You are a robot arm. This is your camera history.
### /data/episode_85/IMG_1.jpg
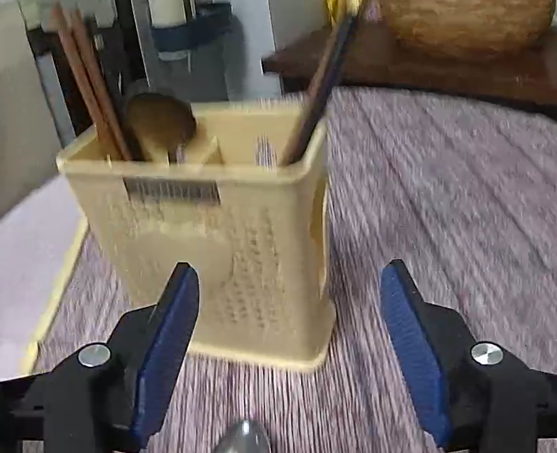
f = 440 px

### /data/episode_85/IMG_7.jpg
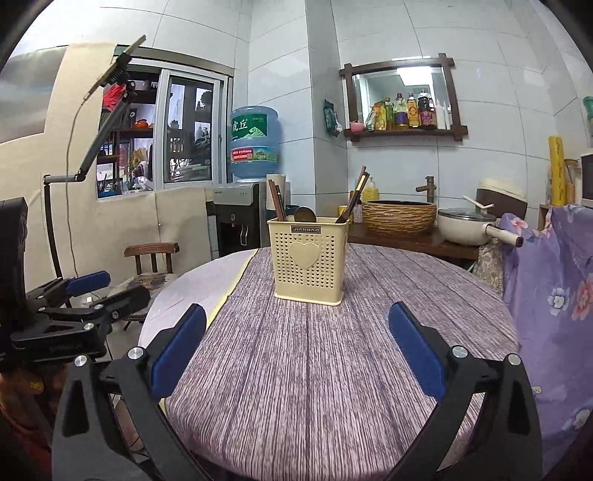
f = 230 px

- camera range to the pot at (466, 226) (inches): 26.8
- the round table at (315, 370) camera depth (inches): 9.6
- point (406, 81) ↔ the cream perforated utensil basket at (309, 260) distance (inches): 53.1
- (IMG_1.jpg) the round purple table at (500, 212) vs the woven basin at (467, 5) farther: woven basin
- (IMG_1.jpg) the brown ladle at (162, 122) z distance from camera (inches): 9.6
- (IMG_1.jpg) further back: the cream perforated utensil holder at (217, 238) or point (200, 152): point (200, 152)
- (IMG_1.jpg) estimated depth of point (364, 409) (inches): 9.6
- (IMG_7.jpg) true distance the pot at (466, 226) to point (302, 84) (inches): 41.2
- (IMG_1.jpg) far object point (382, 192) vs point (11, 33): point (11, 33)
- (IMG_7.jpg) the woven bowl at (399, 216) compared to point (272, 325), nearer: point (272, 325)
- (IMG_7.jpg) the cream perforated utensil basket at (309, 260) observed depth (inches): 15.7
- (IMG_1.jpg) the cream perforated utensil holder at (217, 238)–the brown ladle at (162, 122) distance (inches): 3.3
